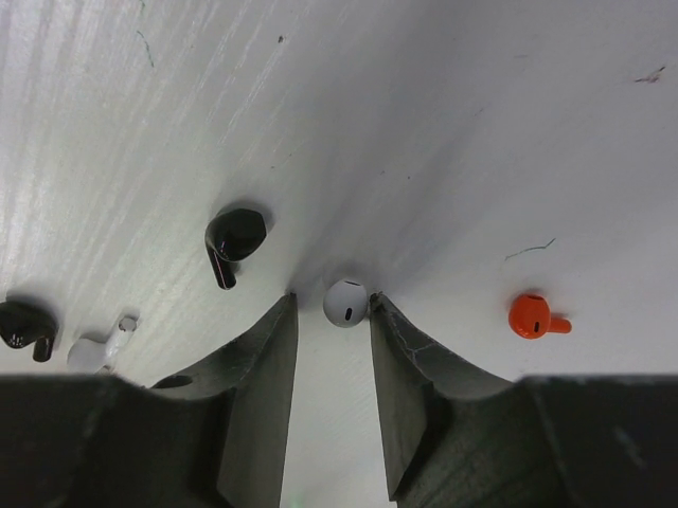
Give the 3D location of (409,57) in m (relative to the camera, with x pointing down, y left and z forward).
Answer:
(-0.045, -0.016, 0.094)

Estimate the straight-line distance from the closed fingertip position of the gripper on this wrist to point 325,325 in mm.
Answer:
15

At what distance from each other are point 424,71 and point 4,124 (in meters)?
0.100

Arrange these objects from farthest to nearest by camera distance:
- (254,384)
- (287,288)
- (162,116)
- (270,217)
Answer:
(287,288) > (270,217) > (162,116) > (254,384)

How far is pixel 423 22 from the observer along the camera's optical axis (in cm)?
8.9

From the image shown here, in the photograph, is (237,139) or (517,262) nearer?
(237,139)

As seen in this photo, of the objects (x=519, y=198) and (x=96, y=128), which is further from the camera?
(x=519, y=198)

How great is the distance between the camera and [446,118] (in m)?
0.105

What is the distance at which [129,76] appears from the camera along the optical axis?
3.61 inches

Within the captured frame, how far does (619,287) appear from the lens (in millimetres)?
158

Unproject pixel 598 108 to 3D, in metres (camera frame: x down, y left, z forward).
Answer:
(-0.038, -0.067, 0.106)

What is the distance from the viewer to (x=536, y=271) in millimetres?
148

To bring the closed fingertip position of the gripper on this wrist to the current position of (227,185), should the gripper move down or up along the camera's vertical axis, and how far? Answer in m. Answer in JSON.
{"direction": "up", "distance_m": 0.036}

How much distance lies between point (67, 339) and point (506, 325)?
172 mm

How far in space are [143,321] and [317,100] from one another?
0.341 ft

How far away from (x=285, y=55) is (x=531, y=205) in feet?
0.277

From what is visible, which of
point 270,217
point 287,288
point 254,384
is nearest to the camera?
point 254,384

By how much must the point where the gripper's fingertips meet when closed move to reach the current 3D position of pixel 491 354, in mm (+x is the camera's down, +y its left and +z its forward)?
(27, -70, 35)

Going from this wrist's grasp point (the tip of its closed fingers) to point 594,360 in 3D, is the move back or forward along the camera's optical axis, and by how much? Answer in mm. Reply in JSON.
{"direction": "forward", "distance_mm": 45}

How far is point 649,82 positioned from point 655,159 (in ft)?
0.086

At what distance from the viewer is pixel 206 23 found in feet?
0.281

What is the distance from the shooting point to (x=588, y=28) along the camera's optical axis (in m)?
0.092

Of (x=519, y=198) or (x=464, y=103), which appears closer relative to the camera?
(x=464, y=103)

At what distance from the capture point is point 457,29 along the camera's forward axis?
90 millimetres

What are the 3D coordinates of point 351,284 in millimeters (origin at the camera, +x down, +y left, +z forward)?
(10, -4, 141)

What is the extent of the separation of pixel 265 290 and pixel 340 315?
2.8 centimetres

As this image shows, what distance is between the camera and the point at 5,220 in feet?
0.379
